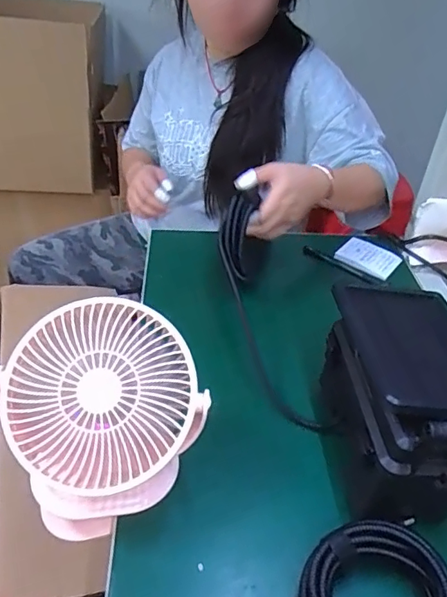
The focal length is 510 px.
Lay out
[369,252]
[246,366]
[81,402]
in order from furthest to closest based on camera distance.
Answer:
[369,252]
[246,366]
[81,402]

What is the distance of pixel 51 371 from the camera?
412 millimetres

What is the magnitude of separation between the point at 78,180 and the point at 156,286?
0.94 metres

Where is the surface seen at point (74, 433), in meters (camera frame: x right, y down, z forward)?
(-0.114, 0.102, 0.401)

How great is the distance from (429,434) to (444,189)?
0.46 meters

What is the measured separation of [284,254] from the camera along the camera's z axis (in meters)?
0.82

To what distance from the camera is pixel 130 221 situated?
42.95 inches

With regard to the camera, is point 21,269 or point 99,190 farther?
point 99,190

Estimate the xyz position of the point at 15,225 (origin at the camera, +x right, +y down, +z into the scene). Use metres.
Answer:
(-0.702, -0.251, 1.714)

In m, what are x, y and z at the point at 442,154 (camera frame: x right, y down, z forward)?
(0.304, -0.199, 0.686)

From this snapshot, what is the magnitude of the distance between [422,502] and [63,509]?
301 mm

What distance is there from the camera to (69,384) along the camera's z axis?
0.41 m

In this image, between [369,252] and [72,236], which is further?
[72,236]

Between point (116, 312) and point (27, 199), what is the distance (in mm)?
1330

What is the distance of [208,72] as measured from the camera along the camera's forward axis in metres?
0.89

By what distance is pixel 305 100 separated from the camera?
0.82m

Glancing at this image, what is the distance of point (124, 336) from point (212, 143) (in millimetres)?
581

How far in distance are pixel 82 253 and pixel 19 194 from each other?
2.103 ft

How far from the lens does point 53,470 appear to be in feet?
1.31

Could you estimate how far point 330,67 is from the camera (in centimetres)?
80.7

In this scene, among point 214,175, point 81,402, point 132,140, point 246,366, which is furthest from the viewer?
point 132,140

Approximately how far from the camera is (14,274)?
1089 millimetres
